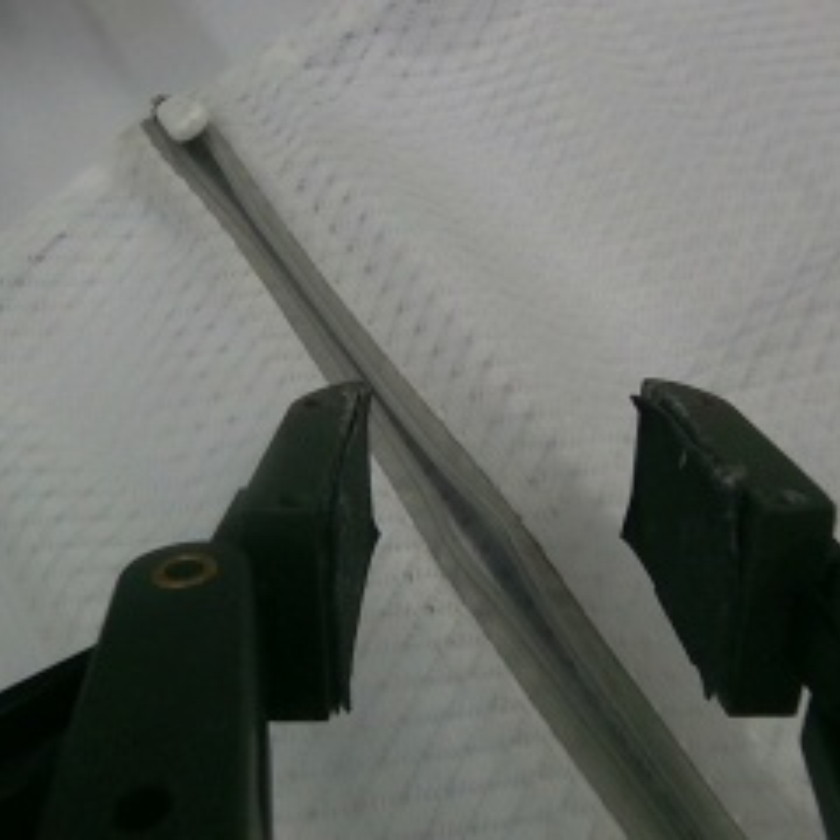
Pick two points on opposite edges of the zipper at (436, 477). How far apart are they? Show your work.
Actual size: about 1.6 cm
Opposite edges: (402, 502), (468, 455)
Size in the image = sqrt((468 - 402)^2 + (502 - 455)^2) = 81 px
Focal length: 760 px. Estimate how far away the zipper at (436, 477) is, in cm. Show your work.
Depth = focal length * actual size / size in the image = 760 * 1.6 / 81 = 15.0 cm
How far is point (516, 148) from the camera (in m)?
0.187
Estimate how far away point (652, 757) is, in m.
0.131
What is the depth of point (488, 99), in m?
0.195
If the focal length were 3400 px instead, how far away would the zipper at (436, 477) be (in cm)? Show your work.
Depth = focal length * actual size / size in the image = 3400 * 1.6 / 81 = 67.2 cm
